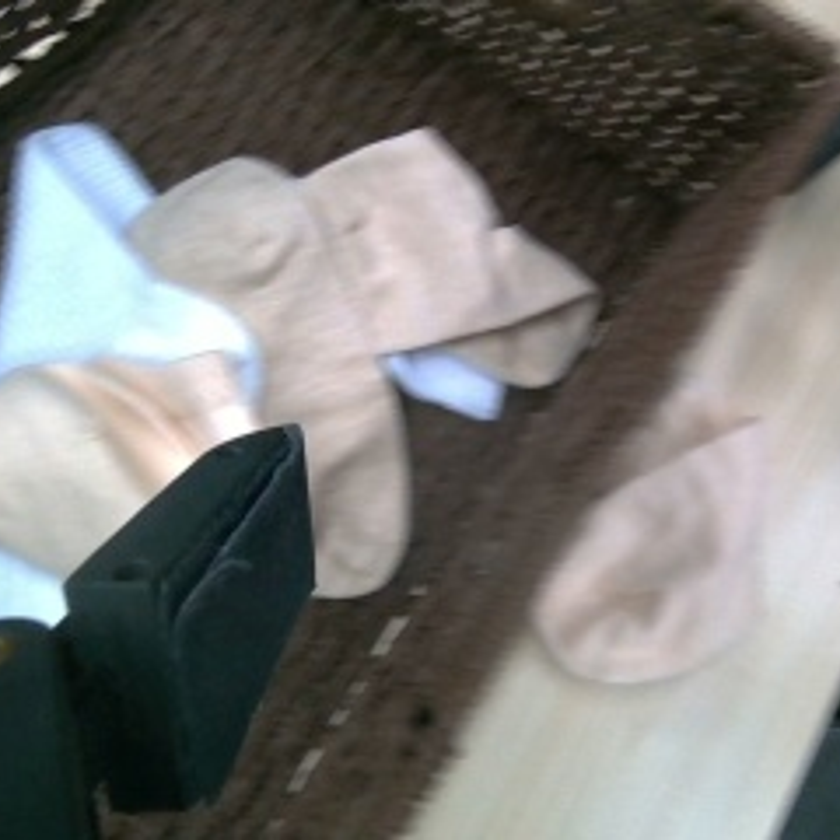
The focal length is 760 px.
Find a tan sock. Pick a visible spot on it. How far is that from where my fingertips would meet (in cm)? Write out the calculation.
Where the fingertips would meet: at (583, 470), depth ≈ 11.4 cm
Tan sock: at (645, 603), depth ≈ 29.6 cm
Ahead = object depth - fingertip depth = 29.6 - 11.4 = 18.2 cm
Right of the fingertips ≈ 4.0 cm
Down from the fingertips ≈ 6.4 cm
Distance = √(ahead² + right² + down²) = √(18.2² + 4.0² + 6.4²) = 19.7 cm
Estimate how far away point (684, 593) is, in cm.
28.9
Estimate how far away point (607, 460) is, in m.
0.200
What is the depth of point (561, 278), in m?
0.299
